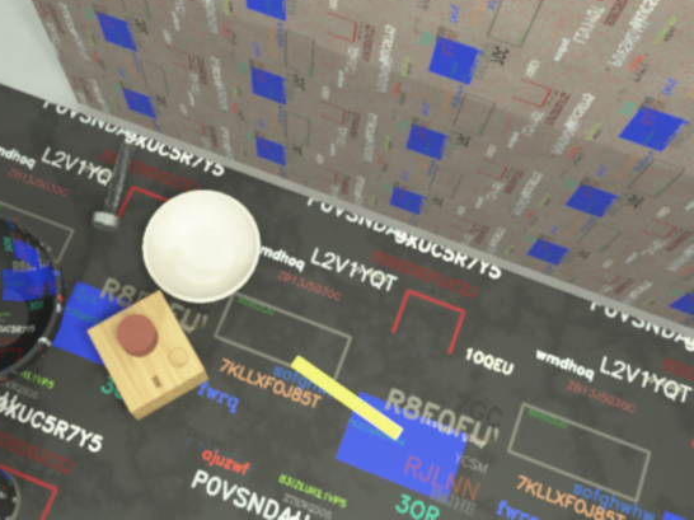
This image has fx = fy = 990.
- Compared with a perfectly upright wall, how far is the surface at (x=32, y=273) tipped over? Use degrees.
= 44
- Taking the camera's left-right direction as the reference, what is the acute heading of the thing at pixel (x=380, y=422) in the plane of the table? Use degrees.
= 34
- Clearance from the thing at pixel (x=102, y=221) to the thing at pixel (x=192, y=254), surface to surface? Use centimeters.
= 4
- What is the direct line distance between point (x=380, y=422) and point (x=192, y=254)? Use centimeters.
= 26
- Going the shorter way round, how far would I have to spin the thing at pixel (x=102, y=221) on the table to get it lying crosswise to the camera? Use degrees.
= 79
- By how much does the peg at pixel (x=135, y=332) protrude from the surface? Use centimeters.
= 3
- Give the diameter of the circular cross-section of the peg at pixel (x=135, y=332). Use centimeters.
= 4
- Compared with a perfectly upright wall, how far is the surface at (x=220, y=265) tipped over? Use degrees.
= 90
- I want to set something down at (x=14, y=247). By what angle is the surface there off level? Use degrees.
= 60
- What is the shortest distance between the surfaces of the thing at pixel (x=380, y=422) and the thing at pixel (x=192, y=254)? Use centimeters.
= 9
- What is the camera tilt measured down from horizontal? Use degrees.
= 73
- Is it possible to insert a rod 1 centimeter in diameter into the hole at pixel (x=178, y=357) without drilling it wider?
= Yes
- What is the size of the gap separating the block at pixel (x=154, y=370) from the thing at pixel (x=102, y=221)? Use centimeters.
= 9
